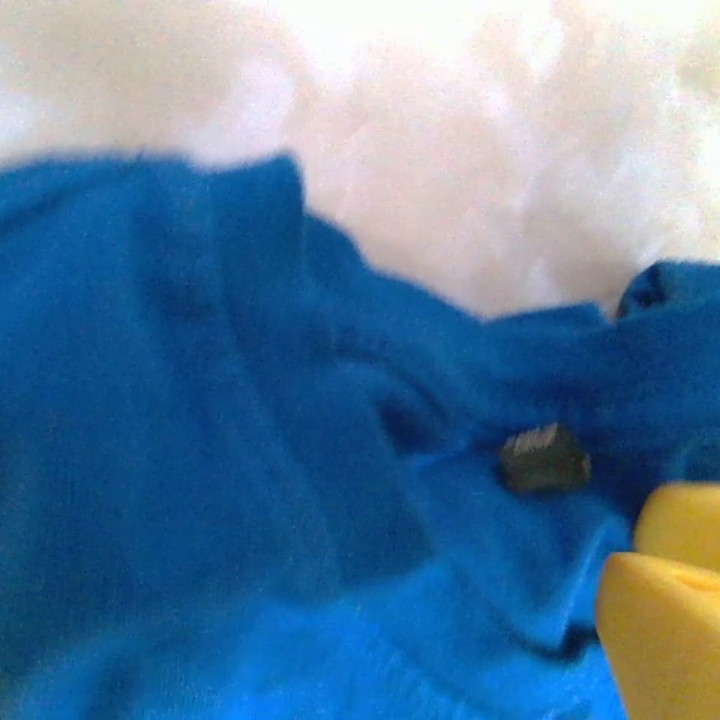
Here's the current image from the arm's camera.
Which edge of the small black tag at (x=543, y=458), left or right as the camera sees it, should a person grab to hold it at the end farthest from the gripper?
Right.
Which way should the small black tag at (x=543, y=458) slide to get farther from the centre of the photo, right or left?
Right.
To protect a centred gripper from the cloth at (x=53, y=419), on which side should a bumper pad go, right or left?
Left.
